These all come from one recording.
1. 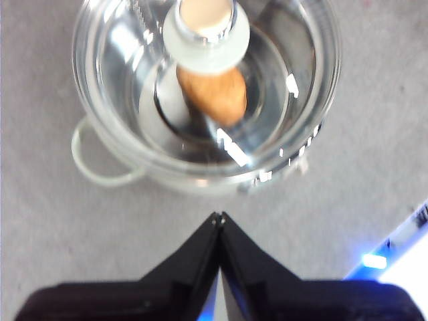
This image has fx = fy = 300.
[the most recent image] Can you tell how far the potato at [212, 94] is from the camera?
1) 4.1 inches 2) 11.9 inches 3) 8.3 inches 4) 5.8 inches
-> 2
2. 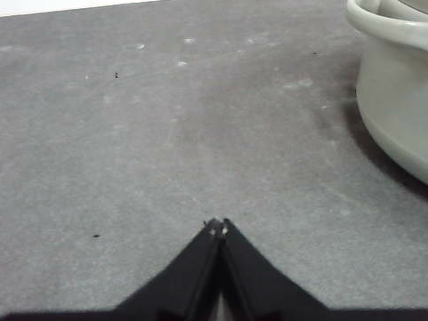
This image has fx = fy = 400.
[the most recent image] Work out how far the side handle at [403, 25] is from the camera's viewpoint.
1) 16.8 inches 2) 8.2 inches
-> 2
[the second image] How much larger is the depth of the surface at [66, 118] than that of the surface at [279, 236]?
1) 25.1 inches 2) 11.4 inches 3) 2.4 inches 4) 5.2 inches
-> 4
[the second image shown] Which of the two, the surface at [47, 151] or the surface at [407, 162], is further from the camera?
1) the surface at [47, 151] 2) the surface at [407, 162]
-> 1
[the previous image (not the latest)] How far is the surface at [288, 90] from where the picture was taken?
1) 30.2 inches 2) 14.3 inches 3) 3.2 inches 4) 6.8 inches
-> 2
